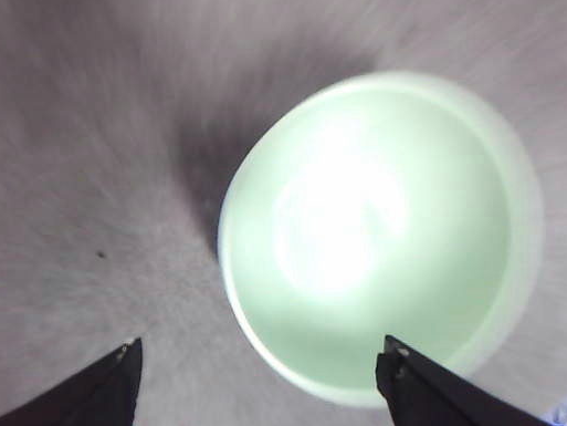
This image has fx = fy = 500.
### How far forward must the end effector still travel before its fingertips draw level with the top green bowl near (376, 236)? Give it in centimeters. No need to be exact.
16

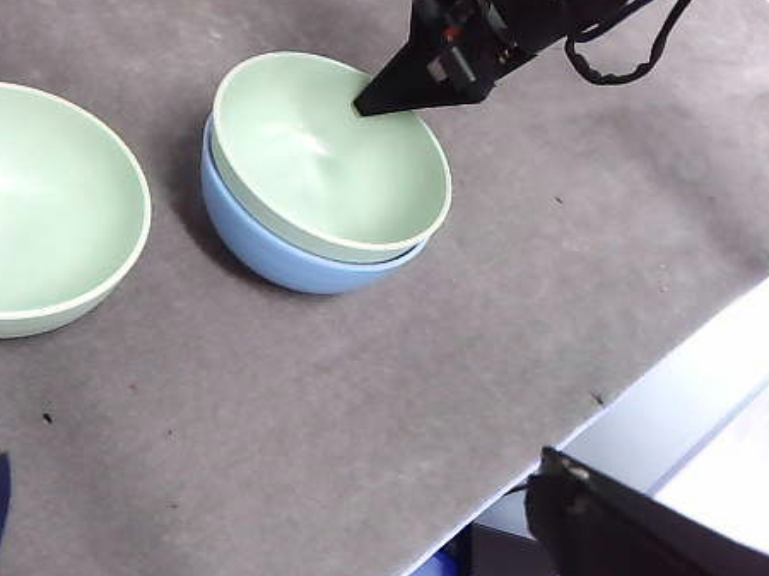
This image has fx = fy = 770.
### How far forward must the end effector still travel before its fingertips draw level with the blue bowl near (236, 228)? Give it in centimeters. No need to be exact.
27

